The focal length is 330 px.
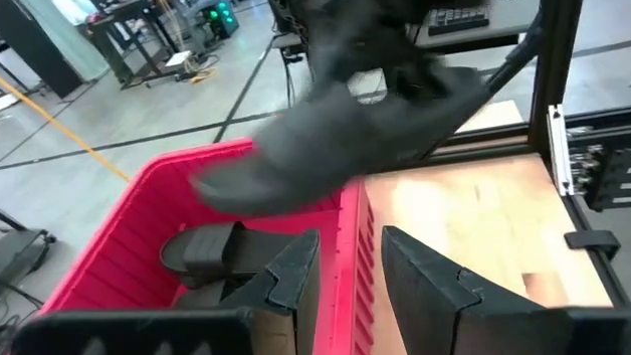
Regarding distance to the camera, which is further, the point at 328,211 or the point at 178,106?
the point at 178,106

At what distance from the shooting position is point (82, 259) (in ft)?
1.634

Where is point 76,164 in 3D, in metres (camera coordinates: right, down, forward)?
(-2.398, -0.131, 3.259)

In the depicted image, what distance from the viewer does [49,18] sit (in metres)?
4.534

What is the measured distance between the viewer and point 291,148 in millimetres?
241

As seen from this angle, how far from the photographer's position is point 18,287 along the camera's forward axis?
2.186 metres

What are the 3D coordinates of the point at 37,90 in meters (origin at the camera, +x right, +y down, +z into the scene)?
(-4.527, -1.424, 5.296)

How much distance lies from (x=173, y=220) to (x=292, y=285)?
2.234 ft

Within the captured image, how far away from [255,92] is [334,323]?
10.274 ft

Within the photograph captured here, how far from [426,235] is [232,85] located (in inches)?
129.47

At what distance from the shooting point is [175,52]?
4.482m

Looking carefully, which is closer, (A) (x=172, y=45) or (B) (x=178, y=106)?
(B) (x=178, y=106)

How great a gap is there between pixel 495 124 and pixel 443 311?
771 mm

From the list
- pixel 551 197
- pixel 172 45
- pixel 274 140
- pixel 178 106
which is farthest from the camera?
pixel 172 45

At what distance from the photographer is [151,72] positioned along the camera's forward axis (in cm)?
455.1

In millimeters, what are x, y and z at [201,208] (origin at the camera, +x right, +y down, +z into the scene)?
(-249, 68, 712)

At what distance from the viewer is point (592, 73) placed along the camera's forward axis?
208.1 centimetres

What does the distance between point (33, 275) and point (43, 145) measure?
2450 mm

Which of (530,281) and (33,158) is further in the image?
(33,158)

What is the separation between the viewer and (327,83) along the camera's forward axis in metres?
0.240

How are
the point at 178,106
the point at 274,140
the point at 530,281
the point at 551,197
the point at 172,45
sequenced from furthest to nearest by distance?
the point at 172,45 → the point at 178,106 → the point at 551,197 → the point at 530,281 → the point at 274,140

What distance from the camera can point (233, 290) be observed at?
570mm

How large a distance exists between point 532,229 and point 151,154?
3.083 meters
